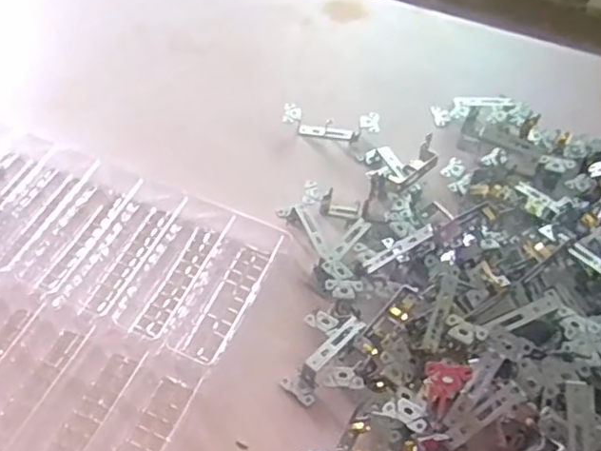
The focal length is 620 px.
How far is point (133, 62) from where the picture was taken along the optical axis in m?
0.82

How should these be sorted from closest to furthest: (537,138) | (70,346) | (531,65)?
(70,346) → (537,138) → (531,65)

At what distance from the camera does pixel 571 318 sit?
551 mm

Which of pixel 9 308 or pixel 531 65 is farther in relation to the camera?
pixel 531 65

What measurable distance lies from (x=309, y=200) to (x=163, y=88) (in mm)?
279

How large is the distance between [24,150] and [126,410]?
1.089 feet

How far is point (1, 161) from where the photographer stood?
633 mm

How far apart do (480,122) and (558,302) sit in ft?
0.91

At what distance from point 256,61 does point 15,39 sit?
32.7 cm

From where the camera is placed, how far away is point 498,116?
2.558 ft

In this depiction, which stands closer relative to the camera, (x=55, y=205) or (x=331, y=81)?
(x=55, y=205)

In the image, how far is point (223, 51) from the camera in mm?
846

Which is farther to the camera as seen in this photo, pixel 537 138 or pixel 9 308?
pixel 537 138

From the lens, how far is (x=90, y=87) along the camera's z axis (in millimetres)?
771

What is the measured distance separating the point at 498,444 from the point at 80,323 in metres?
0.36

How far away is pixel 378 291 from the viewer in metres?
0.58

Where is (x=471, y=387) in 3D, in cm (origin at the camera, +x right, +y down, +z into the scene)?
(12.8, 12.9, 49.9)

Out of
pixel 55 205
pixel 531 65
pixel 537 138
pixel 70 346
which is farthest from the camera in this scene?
pixel 531 65

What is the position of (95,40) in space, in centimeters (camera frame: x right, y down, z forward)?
(-28.3, -24.8, 83.4)

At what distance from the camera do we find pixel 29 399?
0.47 metres

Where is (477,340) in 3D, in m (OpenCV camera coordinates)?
(0.136, 0.094, 0.516)

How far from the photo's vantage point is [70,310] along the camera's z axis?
1.751 ft

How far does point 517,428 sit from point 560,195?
30.8 cm
